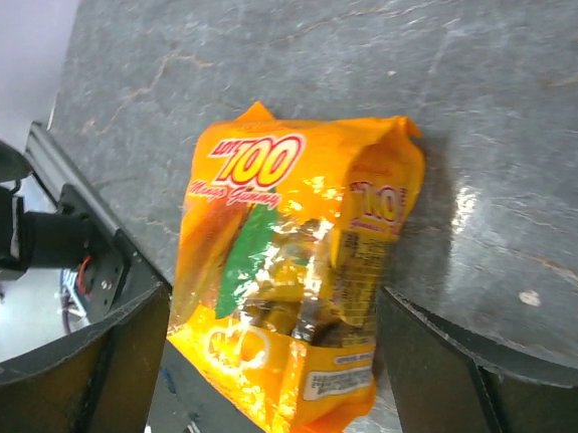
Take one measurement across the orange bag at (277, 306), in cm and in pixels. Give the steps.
Physical span ≈ 13.9 cm
Edges: (253, 419), (318, 121)
Apparent span = √((318 − 253)² + (419 − 121)²) = 305 px
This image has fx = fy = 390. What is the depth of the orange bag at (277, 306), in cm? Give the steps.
Distance = focal length × physical span ÷ apparent span = 390 × 13.9 ÷ 305 = 17.8 cm
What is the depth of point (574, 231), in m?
0.160
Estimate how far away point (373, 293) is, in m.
0.181
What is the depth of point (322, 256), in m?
0.161
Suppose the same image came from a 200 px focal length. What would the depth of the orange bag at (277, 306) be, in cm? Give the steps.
Distance = focal length × physical span ÷ apparent span = 200 × 13.9 ÷ 305 = 9.1 cm
